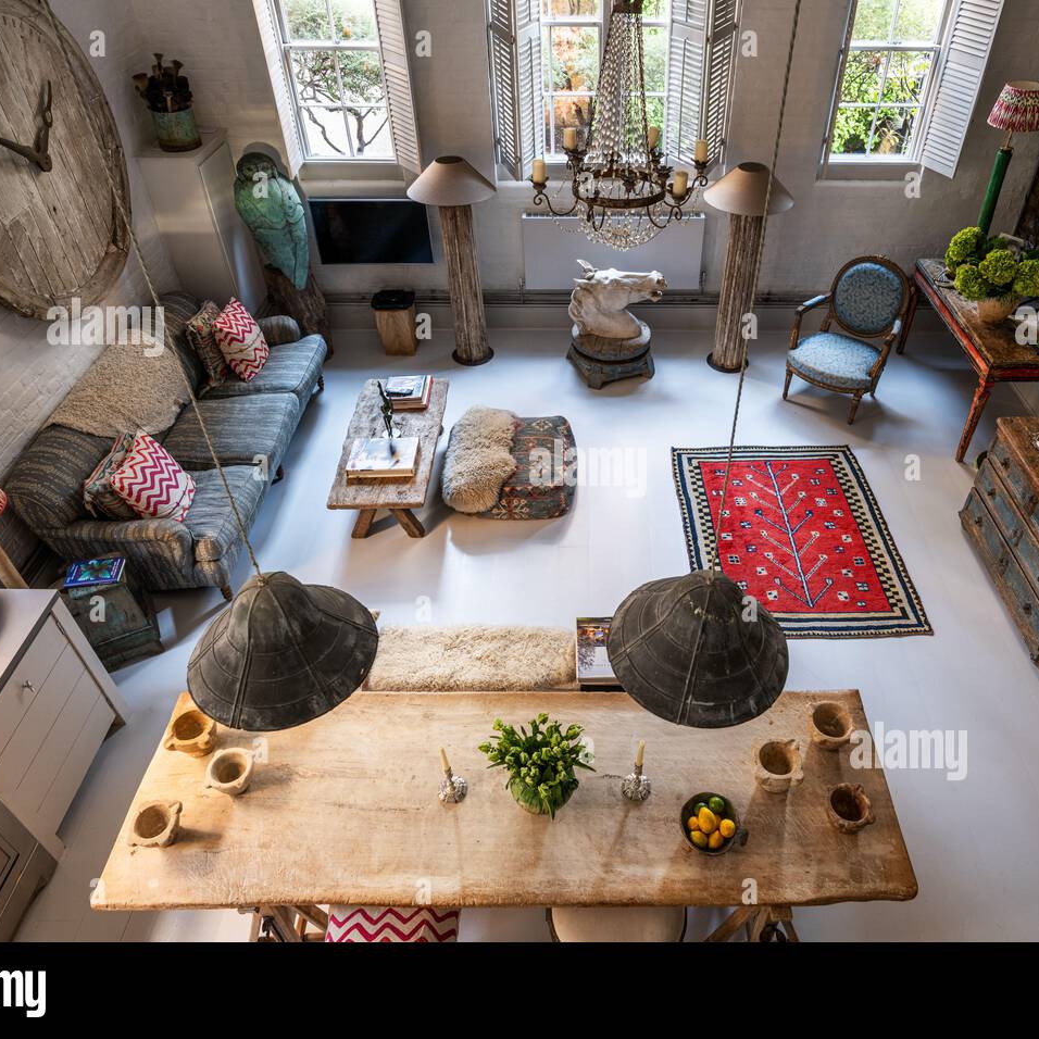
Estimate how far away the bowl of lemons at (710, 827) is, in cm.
288.3
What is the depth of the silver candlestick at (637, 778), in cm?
300.4
